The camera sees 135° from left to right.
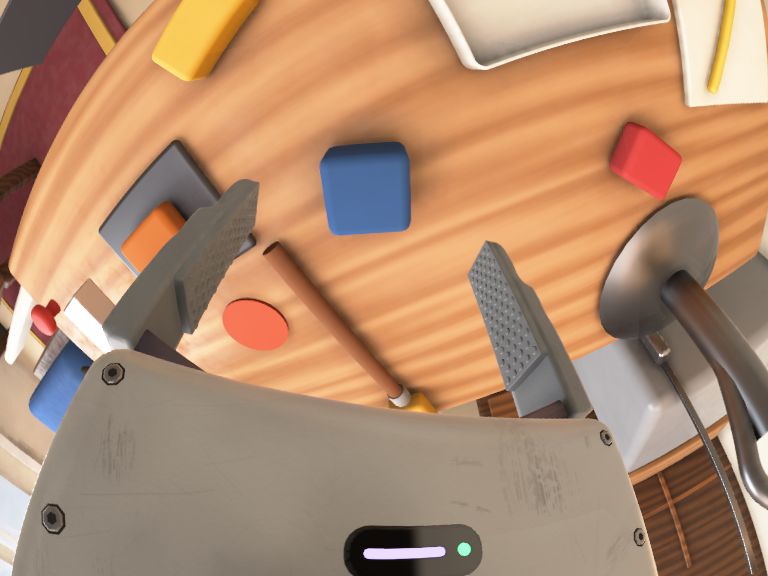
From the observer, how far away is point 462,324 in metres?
0.404

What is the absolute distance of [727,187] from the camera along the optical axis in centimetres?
26.6

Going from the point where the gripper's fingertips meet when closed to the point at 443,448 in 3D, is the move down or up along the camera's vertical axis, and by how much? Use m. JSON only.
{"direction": "down", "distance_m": 0.051}

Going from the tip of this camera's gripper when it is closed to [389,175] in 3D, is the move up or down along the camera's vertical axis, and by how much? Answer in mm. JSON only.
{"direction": "up", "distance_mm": 59}

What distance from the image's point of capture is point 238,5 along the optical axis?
6.16 inches

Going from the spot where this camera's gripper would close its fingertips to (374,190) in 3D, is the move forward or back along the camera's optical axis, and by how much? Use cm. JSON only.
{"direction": "forward", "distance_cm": 9.9}

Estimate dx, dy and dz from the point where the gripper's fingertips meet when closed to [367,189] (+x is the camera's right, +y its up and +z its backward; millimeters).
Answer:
(-7, 50, -98)

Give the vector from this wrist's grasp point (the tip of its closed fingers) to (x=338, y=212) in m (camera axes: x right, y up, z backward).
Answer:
(-0.031, 0.034, -0.109)

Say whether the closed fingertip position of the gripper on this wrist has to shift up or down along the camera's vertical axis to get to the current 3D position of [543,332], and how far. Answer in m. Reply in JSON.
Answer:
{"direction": "down", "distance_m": 0.041}

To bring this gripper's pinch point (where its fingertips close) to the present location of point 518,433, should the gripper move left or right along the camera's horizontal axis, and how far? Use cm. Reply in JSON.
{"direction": "right", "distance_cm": 3.0}

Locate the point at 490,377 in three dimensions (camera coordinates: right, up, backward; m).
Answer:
(0.167, -0.140, -0.479)

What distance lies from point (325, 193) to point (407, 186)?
0.211 feet

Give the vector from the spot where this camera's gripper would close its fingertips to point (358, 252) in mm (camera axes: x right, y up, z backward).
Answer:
(-21, 11, -191)

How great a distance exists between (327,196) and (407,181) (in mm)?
63

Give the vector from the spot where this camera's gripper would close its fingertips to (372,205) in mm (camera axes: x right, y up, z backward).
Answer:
(-3, 39, -106)

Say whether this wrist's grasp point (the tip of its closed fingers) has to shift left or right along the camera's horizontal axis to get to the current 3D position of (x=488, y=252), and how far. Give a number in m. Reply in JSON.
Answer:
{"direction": "right", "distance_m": 0.053}

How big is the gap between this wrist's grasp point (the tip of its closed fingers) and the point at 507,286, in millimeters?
64

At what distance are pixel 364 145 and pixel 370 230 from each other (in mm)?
72

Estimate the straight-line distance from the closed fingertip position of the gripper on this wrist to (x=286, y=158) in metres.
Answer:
0.177

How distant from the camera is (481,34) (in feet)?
0.662
